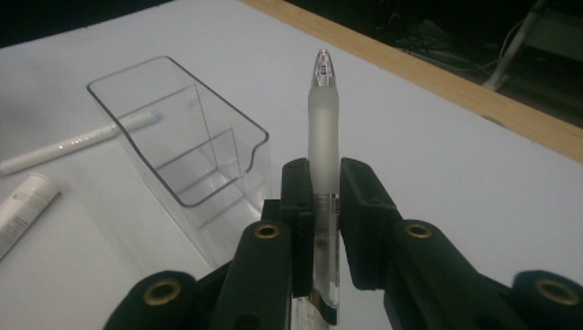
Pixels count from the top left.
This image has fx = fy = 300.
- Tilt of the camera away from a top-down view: 41 deg
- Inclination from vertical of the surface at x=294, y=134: 90 deg
